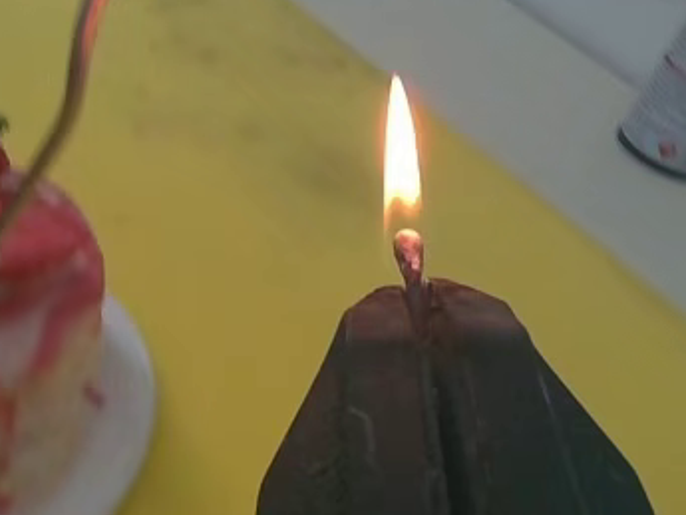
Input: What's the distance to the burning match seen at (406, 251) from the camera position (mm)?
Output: 109 millimeters from the camera.
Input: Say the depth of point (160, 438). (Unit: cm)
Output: 22.6 centimeters, roughly.
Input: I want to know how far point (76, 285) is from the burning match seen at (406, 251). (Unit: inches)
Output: Estimated: 3.3 inches.
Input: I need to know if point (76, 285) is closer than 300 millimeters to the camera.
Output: yes
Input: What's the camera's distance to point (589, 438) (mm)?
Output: Somewhere near 68 millimeters.
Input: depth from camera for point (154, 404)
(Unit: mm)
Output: About 225 millimeters.
